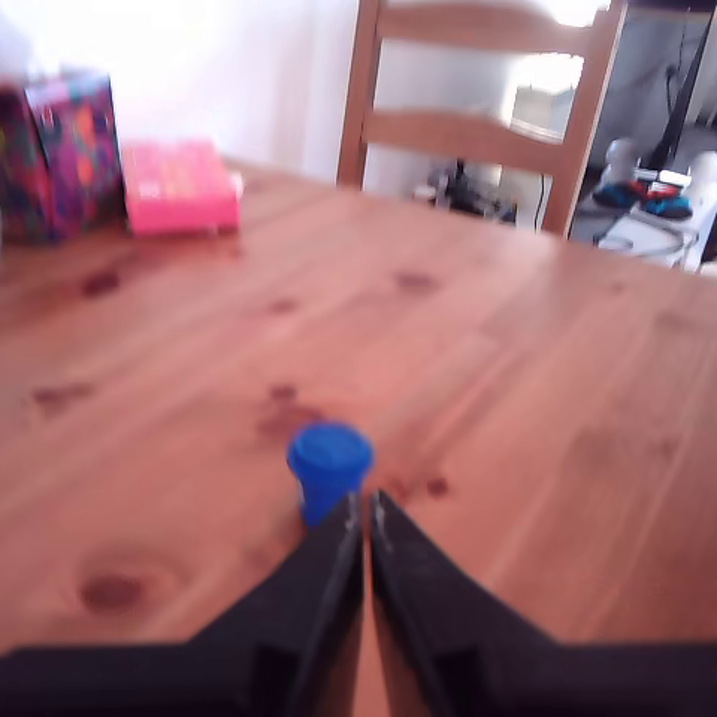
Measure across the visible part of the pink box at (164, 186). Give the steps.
Actual size ~ 9.0 cm
Opposite edges: (125, 188), (234, 184)
Apparent size = sqrt((234 - 125)**2 + (188 - 184)**2) = 109 px
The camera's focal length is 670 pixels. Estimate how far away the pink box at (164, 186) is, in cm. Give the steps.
Depth = focal length * actual size / apparent size = 670 * 9.0 / 109 = 55.3 cm
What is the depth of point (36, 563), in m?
0.27
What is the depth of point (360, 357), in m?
0.42
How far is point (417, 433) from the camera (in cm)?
35.4
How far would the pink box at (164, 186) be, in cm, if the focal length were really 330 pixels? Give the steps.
Depth = focal length * actual size / apparent size = 330 * 9.0 / 109 = 27.2 cm
